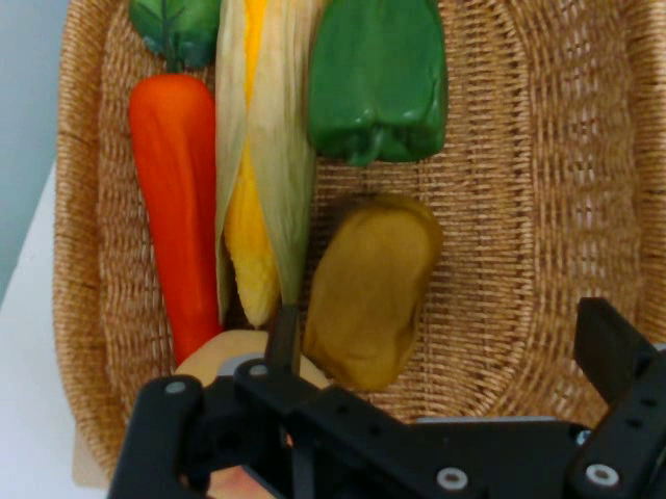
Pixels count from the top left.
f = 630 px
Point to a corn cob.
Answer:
x=259, y=155
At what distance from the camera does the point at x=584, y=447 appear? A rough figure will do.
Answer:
10 centimeters
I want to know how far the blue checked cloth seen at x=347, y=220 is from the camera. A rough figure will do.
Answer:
no blue checked cloth visible
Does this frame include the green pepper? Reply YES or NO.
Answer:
YES
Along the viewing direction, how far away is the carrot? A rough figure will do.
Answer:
31 centimeters
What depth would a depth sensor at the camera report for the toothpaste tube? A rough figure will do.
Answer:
can't see any toothpaste tube
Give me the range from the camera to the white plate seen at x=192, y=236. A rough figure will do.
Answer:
not in view
